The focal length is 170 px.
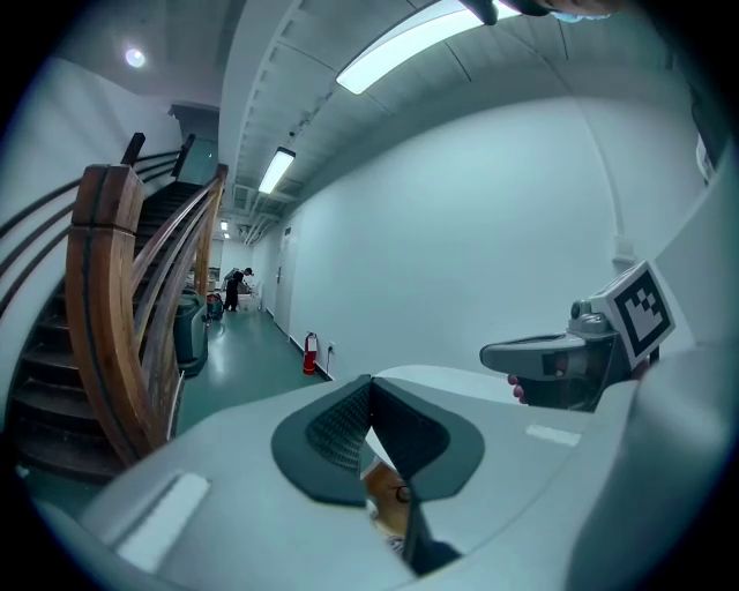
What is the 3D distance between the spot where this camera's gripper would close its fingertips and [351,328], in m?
1.367

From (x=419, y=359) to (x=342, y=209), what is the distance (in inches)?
62.04

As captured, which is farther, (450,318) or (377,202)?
(377,202)

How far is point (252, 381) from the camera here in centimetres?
149.4

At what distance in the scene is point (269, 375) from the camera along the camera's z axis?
1.678 m

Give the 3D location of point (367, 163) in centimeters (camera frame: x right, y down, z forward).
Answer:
(-0.4, -124.7, 144.1)

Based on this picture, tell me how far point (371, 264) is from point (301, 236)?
69.61 inches

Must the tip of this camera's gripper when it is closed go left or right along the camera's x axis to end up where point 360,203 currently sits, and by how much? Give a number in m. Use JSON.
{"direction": "left", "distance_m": 0.075}

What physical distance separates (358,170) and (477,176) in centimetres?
122.5

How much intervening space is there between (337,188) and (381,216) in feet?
3.152

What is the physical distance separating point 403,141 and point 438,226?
87.4cm

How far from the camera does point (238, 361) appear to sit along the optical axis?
1779 mm

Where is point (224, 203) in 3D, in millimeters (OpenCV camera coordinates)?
(-3322, -2082, 3092)

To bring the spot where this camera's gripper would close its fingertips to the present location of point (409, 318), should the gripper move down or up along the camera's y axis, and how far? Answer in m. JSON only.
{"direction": "down", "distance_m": 0.095}

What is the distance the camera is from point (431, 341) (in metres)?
0.906

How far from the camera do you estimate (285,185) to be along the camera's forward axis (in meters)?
2.836

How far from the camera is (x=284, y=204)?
3.527 metres

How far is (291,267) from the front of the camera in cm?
281.8

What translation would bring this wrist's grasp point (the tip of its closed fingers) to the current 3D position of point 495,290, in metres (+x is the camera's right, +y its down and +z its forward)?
(0.564, -0.067, 0.570)

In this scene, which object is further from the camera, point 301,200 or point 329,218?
point 301,200

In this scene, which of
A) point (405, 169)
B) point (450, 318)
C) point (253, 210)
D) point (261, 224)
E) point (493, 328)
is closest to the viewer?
point (493, 328)

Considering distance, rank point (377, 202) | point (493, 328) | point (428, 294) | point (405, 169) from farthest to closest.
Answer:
point (377, 202)
point (405, 169)
point (428, 294)
point (493, 328)

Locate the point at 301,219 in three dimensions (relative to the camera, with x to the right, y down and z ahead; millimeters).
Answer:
(-1082, -1204, 2625)

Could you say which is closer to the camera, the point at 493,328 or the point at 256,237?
the point at 493,328

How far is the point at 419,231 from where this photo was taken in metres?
1.003

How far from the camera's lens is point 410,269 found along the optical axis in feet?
3.418

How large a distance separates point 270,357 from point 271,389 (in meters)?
0.735
